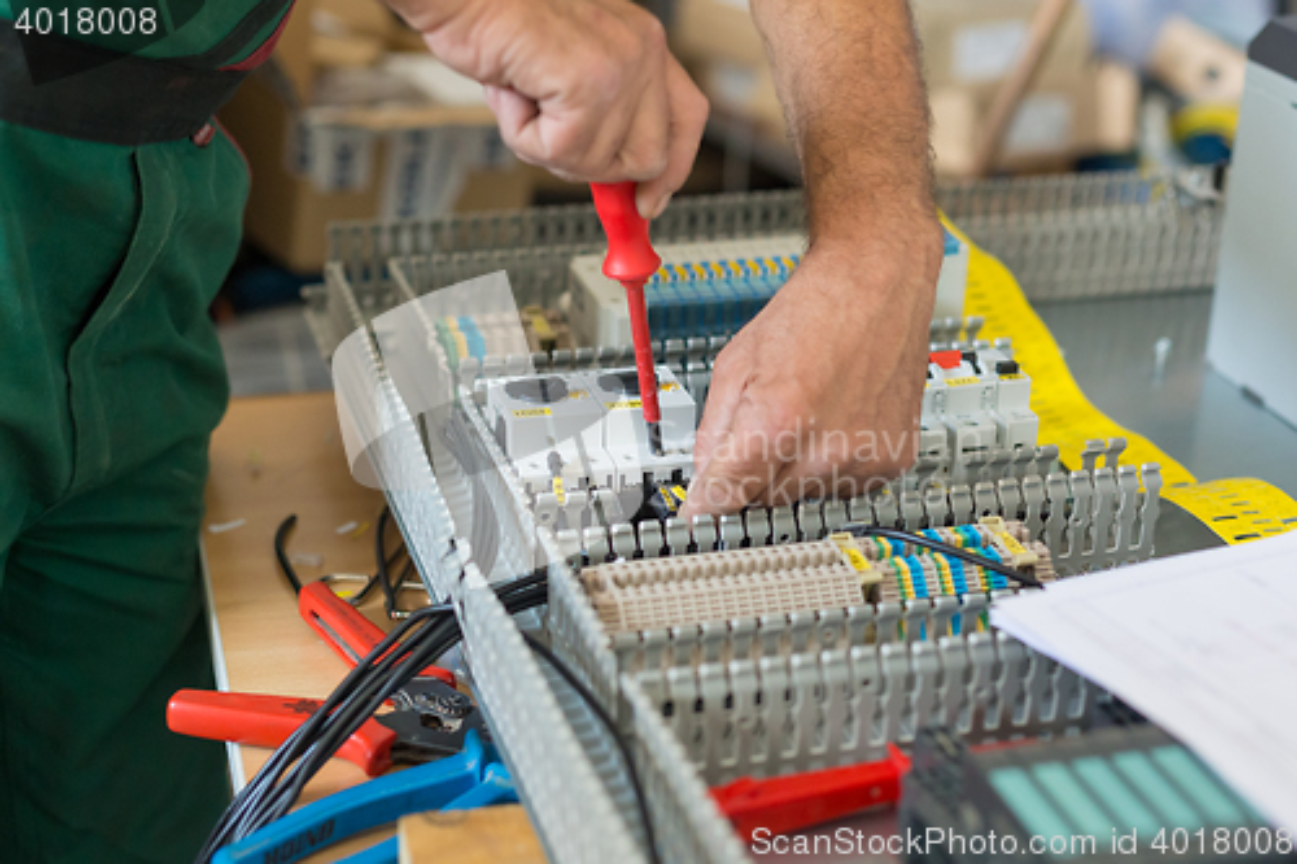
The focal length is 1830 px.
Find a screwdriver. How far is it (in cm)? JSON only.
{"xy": [631, 276], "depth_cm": 93.1}
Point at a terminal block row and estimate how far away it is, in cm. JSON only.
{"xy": [805, 574], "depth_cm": 87.1}
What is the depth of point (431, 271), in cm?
121.5
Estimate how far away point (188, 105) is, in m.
0.988
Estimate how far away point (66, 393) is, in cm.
101.4
